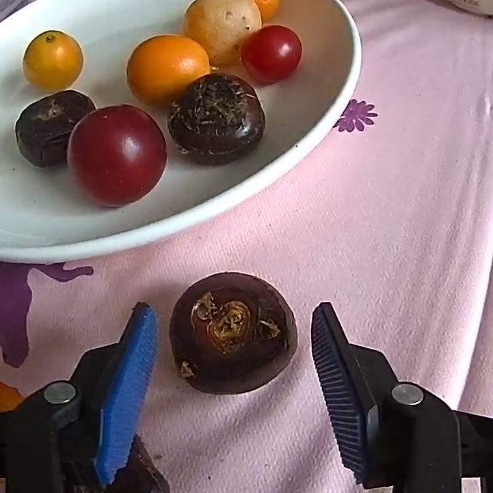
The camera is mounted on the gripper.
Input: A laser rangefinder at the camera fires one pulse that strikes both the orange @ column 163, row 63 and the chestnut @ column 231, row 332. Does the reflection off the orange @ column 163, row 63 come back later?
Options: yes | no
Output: yes
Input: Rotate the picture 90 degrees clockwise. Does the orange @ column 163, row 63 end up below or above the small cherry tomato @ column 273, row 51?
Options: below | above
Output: above
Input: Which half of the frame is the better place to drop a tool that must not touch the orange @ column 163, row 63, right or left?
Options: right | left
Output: right
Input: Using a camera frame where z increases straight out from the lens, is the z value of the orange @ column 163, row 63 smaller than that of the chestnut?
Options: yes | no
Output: no
